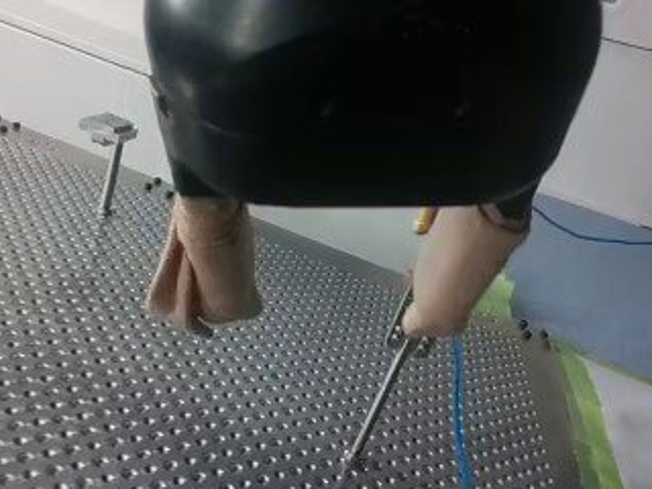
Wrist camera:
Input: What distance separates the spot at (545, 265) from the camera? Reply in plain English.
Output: 104.3 cm, roughly.
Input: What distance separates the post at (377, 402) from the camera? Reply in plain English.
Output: 44.9 cm, roughly.
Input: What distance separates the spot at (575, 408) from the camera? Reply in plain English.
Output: 66.6 cm, roughly.
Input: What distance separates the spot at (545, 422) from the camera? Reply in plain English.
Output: 61.7 cm, roughly.
